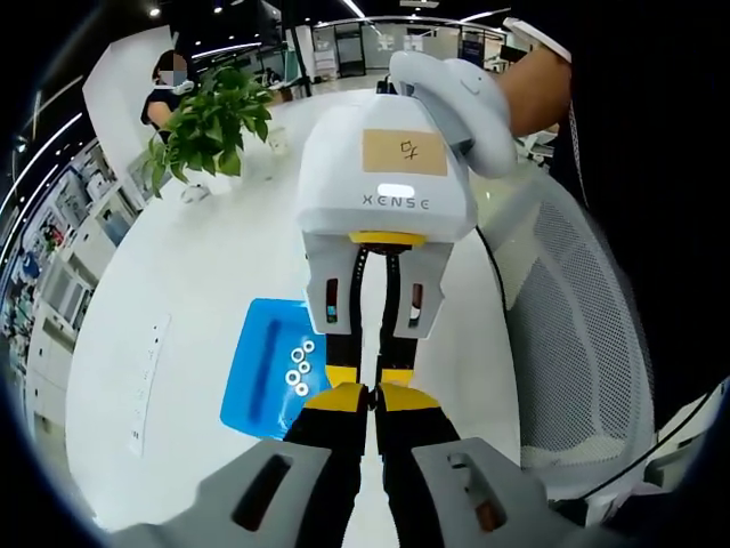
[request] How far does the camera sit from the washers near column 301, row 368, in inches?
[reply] 11.0 inches
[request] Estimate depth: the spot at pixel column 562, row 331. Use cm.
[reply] 23.4 centimetres
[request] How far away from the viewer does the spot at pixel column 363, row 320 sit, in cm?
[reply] 31.8 centimetres
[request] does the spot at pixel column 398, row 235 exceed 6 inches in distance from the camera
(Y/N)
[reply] N
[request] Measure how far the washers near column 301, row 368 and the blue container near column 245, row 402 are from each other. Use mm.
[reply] 89 millimetres
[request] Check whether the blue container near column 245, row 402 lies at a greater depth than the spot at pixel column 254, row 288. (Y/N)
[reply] N
